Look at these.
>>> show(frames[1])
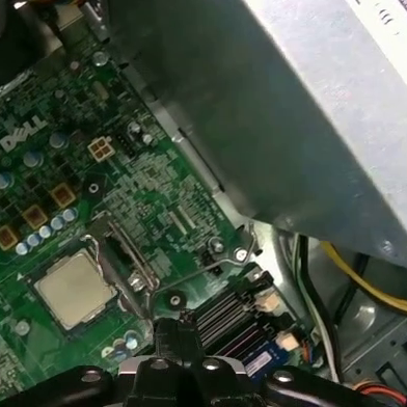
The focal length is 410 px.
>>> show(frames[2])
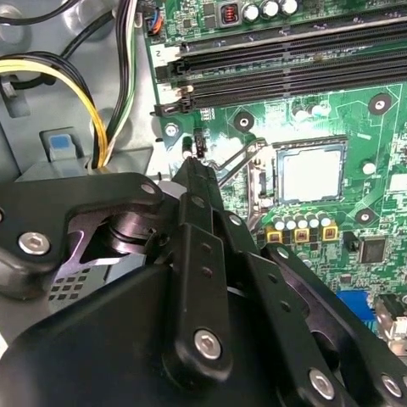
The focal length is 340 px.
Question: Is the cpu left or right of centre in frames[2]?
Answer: right

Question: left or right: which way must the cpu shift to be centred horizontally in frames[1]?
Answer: right

